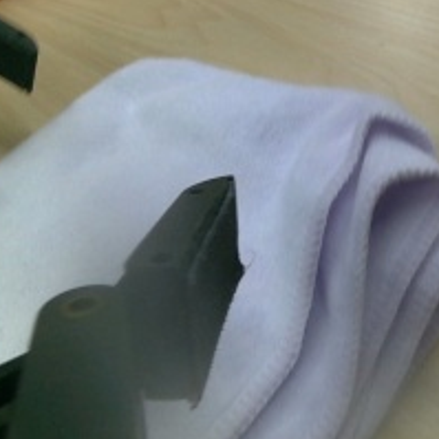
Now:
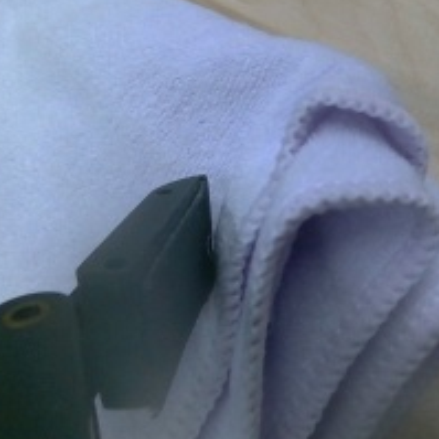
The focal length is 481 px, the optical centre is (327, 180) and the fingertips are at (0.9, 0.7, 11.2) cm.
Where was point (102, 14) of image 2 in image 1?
[204, 90]
